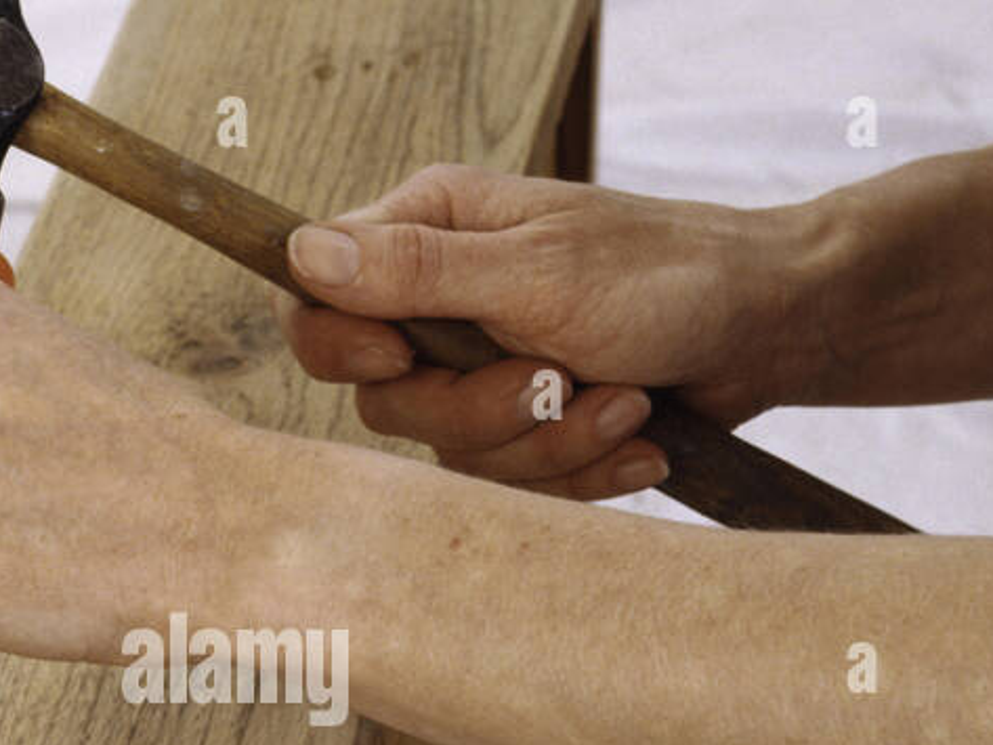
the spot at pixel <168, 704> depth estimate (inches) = 39.9
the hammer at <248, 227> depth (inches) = 41.6
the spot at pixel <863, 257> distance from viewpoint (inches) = 43.9
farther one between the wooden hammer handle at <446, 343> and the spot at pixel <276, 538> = wooden hammer handle at <446, 343>
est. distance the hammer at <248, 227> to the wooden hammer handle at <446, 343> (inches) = 2.3
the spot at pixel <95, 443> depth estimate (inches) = 36.6
